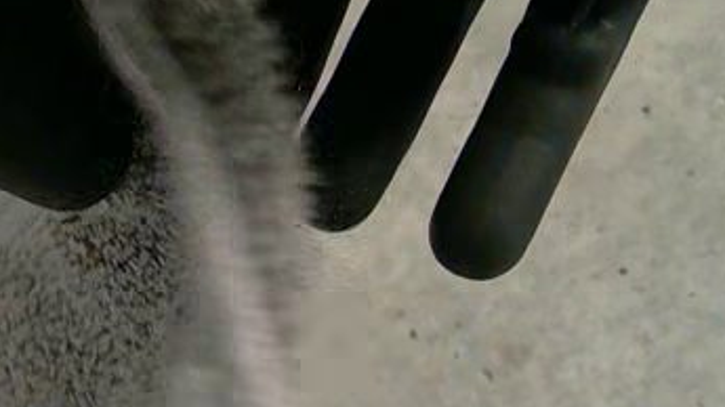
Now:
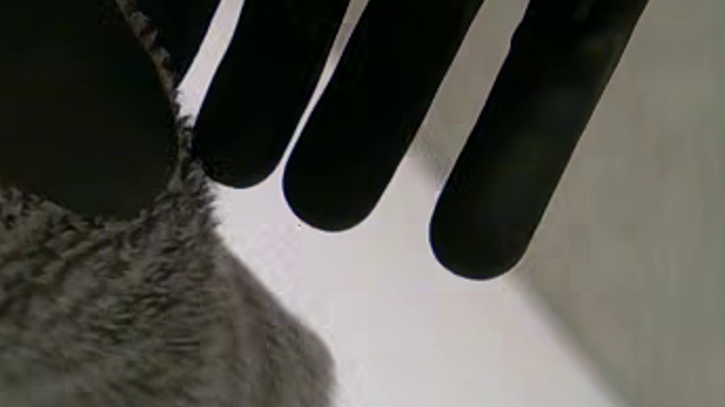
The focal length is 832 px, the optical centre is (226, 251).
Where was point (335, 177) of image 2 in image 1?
moved
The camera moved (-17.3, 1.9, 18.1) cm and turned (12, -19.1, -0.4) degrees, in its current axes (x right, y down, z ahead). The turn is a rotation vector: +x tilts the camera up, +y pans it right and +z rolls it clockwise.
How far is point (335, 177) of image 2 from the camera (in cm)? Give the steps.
Same point in image 1: it moved, so can't triangulate
Depth by eye ≈ 14.3 cm
